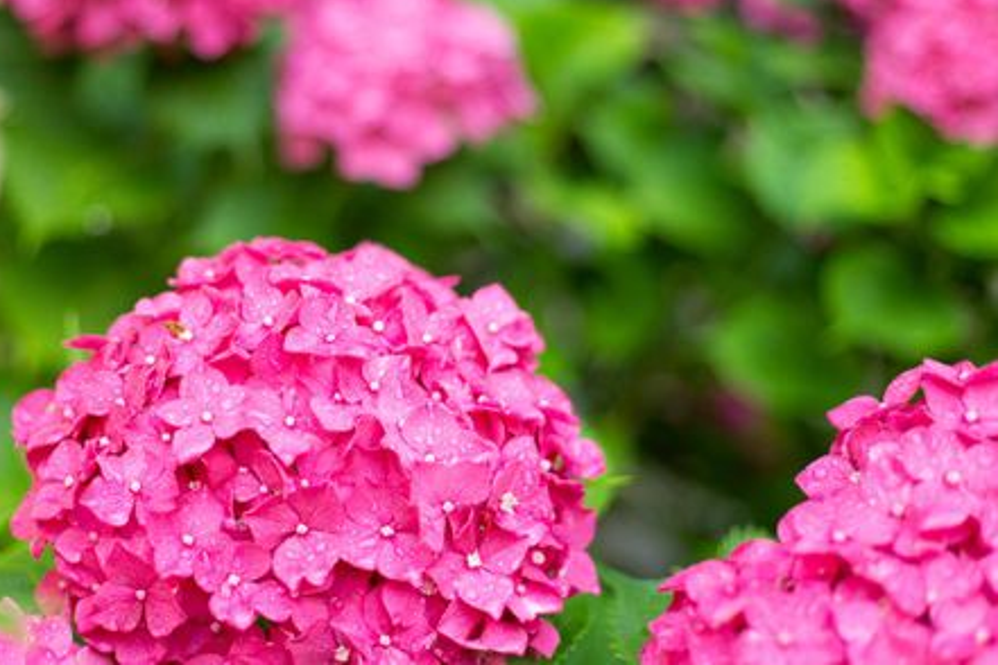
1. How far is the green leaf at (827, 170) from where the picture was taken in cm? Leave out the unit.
126
